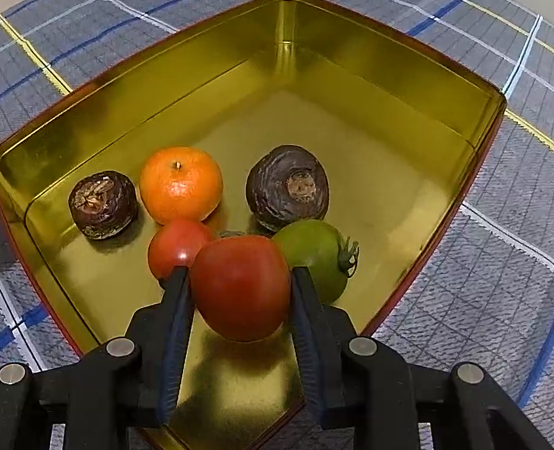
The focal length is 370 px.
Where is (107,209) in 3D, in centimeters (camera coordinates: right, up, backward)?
(-8.0, 0.6, -16.0)

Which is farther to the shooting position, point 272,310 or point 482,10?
point 482,10

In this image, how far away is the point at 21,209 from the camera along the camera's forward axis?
0.547 feet

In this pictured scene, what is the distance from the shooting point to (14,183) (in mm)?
156

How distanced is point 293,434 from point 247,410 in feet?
0.068

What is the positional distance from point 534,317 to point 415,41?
0.173 meters

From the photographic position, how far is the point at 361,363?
2.97 inches

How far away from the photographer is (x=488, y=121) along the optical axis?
0.189 m

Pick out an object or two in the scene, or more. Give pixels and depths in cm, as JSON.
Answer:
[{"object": "smooth red tomato", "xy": [241, 295], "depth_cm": 10.2}, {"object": "shiny gold tin", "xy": [420, 77], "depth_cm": 21.1}, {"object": "glossy green tomato", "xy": [316, 256], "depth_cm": 13.8}]

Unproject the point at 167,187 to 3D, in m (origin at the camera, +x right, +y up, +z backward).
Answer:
(-0.048, 0.016, -0.155)

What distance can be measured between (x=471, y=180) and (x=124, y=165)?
18.1 centimetres

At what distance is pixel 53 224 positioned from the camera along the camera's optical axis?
0.173 metres

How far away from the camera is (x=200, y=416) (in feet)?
0.435

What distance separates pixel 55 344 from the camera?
141 mm

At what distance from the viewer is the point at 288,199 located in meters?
0.161

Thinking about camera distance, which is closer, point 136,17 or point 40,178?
point 40,178

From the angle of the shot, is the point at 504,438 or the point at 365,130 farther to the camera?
the point at 365,130

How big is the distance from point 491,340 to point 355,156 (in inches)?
4.98
